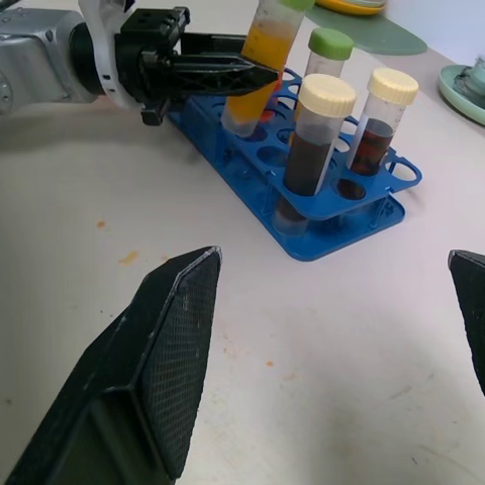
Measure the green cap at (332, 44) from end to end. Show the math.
Real size ≈ 3.3 cm
Edges: (310, 37), (351, 50)
Apparent size = √((351 - 310)² + (50 - 37)²) = 43 px
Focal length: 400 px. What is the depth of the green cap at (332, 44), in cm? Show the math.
Depth = focal length × real size / apparent size = 400 × 3.3 / 43 = 30.7 cm
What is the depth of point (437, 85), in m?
0.64
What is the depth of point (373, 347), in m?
0.26
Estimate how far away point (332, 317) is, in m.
0.27
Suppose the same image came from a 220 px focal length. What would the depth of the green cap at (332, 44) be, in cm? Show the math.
Depth = focal length × real size / apparent size = 220 × 3.3 / 43 = 16.9 cm
